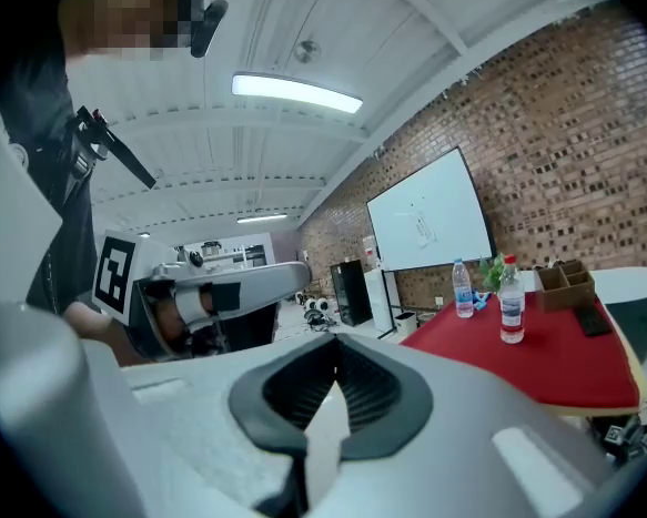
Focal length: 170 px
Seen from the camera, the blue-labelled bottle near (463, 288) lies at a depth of 0.50m.
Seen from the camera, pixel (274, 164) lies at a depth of 2.76m.
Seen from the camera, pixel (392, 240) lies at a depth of 1.79m.
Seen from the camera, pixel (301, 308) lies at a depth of 4.76m.
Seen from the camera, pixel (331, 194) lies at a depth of 3.45m.
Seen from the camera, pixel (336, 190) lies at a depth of 3.22m.
